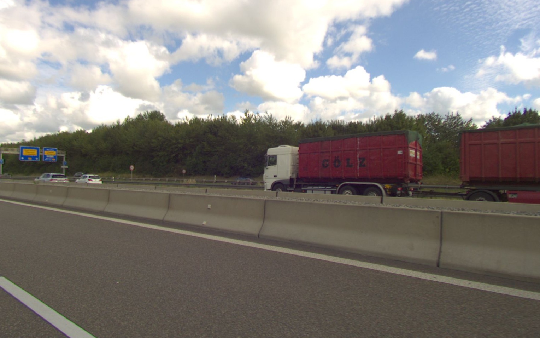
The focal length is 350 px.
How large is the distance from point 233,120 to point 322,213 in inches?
2437

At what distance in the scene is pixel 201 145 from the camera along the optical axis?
247ft

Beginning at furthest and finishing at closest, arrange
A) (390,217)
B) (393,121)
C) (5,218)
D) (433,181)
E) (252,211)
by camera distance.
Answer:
(393,121) > (433,181) > (5,218) > (252,211) > (390,217)

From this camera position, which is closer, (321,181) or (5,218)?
(5,218)

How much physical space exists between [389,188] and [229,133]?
50672 mm

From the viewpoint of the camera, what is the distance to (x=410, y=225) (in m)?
5.91

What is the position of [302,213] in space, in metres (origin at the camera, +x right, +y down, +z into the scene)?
(0.64, 0.87, 7.14)

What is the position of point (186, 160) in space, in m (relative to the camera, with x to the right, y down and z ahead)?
(-18.74, -1.75, 77.86)

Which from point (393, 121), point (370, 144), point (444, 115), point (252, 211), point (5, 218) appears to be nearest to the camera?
point (252, 211)

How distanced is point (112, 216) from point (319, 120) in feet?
160

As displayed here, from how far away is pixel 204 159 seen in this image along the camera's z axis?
70.6 metres

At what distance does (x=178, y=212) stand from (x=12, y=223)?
5168 mm

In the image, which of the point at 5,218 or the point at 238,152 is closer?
the point at 5,218

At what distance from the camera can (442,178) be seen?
688 inches

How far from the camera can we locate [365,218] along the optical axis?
20.9ft

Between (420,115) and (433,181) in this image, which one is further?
(420,115)

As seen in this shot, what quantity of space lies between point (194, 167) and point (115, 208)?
62.6 meters

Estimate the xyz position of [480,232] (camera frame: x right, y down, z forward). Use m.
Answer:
(3.04, 0.89, 5.36)

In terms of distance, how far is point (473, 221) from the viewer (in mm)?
5407

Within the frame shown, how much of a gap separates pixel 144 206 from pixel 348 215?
663 centimetres

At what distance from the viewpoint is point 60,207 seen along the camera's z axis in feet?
45.7

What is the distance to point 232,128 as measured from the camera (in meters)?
68.4

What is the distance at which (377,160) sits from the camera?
19.4 m
